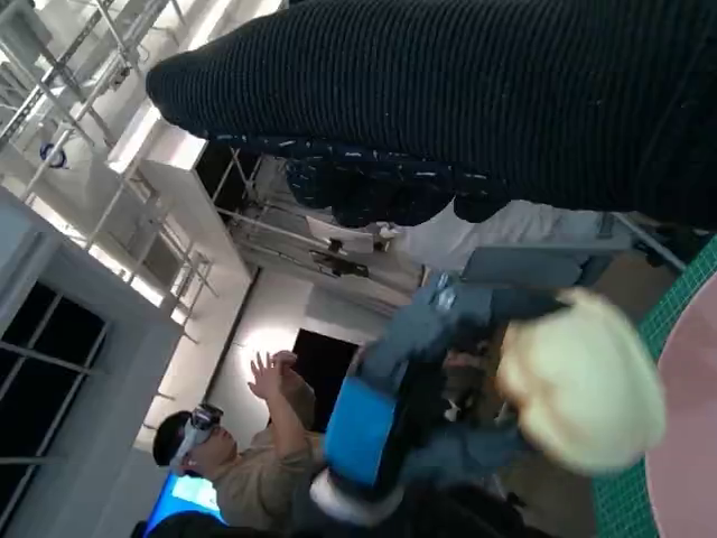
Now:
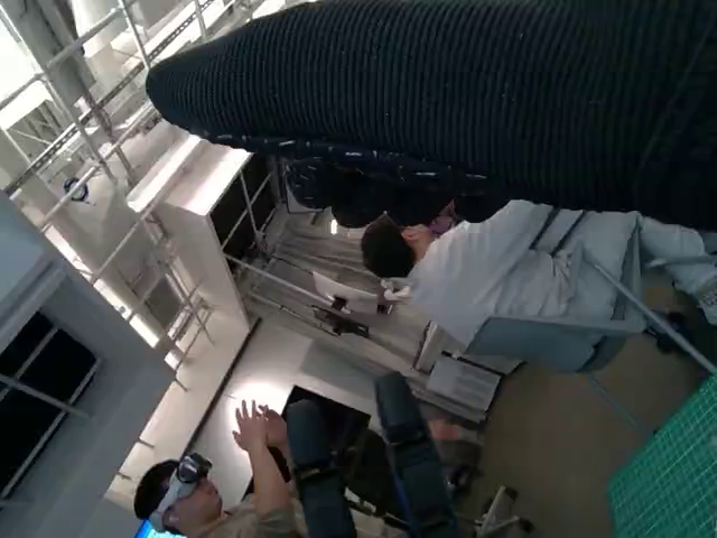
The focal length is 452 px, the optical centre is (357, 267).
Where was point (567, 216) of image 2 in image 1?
hidden
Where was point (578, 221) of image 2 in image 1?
hidden
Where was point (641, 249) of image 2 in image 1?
hidden
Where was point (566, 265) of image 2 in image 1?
hidden
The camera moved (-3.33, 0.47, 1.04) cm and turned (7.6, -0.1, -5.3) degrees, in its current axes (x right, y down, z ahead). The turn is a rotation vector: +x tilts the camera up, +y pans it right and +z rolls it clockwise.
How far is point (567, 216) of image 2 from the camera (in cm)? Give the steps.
Match in image 1: hidden, so can't triangulate
Depth ≈ 142.2 cm
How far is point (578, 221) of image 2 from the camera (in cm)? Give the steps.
Match in image 1: hidden, so can't triangulate
Depth ≈ 145.6 cm
